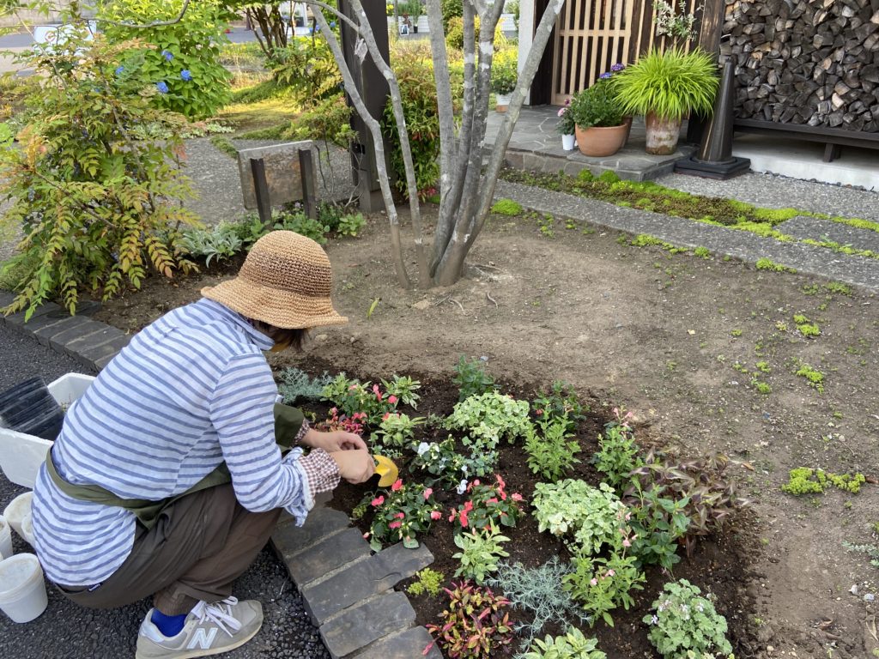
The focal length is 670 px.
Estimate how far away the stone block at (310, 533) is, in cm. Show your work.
Edges: (276, 550), (345, 514)
Real span ≈ 28.1 cm
Span in pixels = sqrt((345 - 276)^2 + (550 - 514)^2) = 78 px
Distance from the camera = focal length * real span / span in pixels = 670 * 28.1 / 78 = 241.4 cm
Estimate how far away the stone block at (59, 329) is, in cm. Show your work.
Edges: (36, 330), (92, 321)
Real span ≈ 32.8 cm
Span in pixels = sqrt((92 - 36)^2 + (330 - 321)^2) = 57 px
Distance from the camera = focal length * real span / span in pixels = 670 * 32.8 / 57 = 385.5 cm
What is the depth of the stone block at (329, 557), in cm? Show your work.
Edges: (290, 573), (364, 538)
Real span ≈ 27.8 cm
Span in pixels = sqrt((364 - 290)^2 + (573 - 538)^2) = 82 px
Distance from the camera = focal length * real span / span in pixels = 670 * 27.8 / 82 = 227.1 cm
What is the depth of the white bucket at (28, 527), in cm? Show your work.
Edges: (28, 511), (32, 547)
Real span ≈ 12.9 cm
Span in pixels = sqrt((32 - 28)^2 + (547 - 511)^2) = 36 px
Distance from the camera = focal length * real span / span in pixels = 670 * 12.9 / 36 = 240.1 cm
